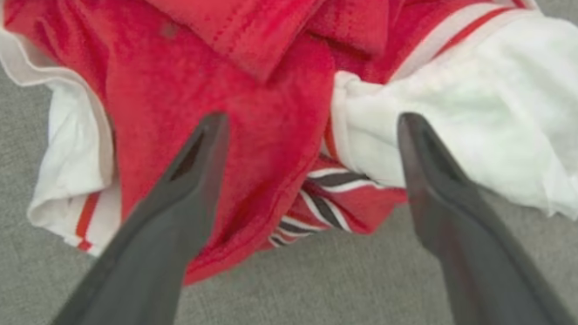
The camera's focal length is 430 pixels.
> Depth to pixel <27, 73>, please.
5.2 inches
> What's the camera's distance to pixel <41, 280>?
7.3 inches
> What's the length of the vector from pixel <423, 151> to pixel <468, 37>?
2.8 inches
